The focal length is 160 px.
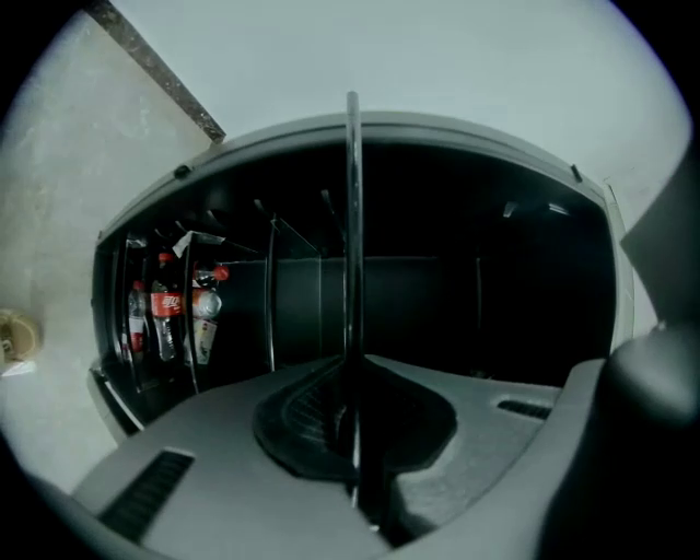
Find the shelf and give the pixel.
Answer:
[352,220]

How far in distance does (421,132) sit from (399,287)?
30.4 cm

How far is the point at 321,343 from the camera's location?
0.361m

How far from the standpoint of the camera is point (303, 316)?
1.212 ft

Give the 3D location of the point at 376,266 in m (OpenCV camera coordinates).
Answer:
(0.059, -0.027, 0.366)

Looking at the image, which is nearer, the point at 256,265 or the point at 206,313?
the point at 206,313

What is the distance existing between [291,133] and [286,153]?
0.62 inches

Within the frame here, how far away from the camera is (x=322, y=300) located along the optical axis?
36.8 centimetres

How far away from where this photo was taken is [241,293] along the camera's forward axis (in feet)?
1.231

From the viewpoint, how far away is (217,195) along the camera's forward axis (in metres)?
0.123

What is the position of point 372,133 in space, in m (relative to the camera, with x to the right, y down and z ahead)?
(0.014, -0.092, 0.085)

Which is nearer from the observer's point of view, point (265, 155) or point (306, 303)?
point (265, 155)

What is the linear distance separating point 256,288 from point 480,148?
1.489 feet

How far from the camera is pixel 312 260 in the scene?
0.377 metres

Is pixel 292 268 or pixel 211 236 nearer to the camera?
pixel 211 236

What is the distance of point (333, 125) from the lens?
0.088 meters

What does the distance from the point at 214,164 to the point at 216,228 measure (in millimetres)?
124

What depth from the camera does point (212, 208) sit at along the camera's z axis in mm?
142
